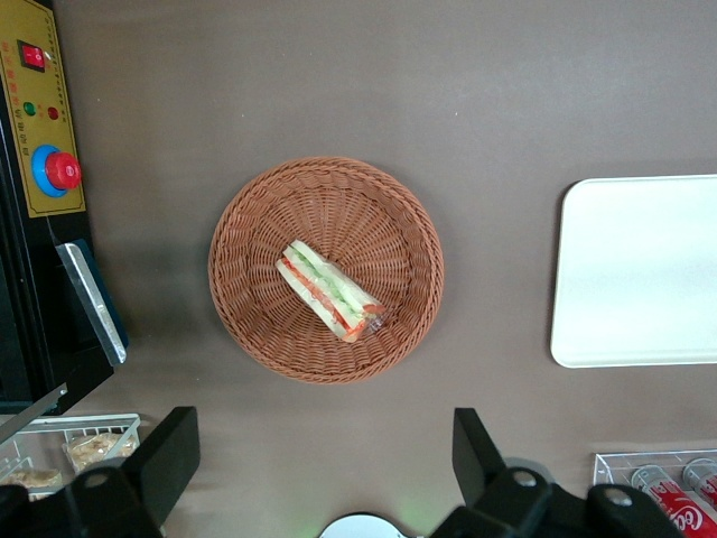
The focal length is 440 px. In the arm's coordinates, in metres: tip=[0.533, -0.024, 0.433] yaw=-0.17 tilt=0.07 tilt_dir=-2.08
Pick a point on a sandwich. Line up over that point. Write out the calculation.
Sandwich: at (344, 307)
Where the gripper would land: (357, 241)
Offset right in the image ≈ -0.013 m
Offset up in the image ≈ -0.061 m
Image right, in the arm's axes = (cos(yaw), sin(yaw)) = (cos(-0.17), sin(-0.17)) = (0.986, -0.169)
Image up, in the arm's axes = (-sin(yaw), cos(yaw)) = (0.169, 0.986)
Move = offset right × image right + offset up × image up = -0.013 × (0.986, -0.169) + (-0.061) × (0.169, 0.986) = (-0.023, -0.058) m
Target = tip + move = (0.533, -0.024) + (-0.023, -0.058) = (0.510, -0.082) m
Distance to move = √((-0.023)² + (-0.058)²) = 0.062 m
Already lined up (within 0.02 m)? 0.062 ≥ 0.02, so no
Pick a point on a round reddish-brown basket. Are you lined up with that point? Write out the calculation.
Round reddish-brown basket: at (337, 204)
Where the gripper would land: (357, 241)
Offset right in the image ≈ -0.025 m
Offset up in the image ≈ 0.046 m
Image right, in the arm's axes = (cos(yaw), sin(yaw)) = (cos(-0.17), sin(-0.17)) = (0.986, -0.169)
Image up, in the arm's axes = (-sin(yaw), cos(yaw)) = (0.169, 0.986)
Move = offset right × image right + offset up × image up = -0.025 × (0.986, -0.169) + 0.046 × (0.169, 0.986) = (-0.017, 0.050) m
Target = tip + move = (0.533, -0.024) + (-0.017, 0.050) = (0.516, 0.026) m
Distance to move = √((-0.017)² + 0.050²) = 0.053 m
Lined up (within 0.02 m)? 0.053 ≥ 0.02, so no
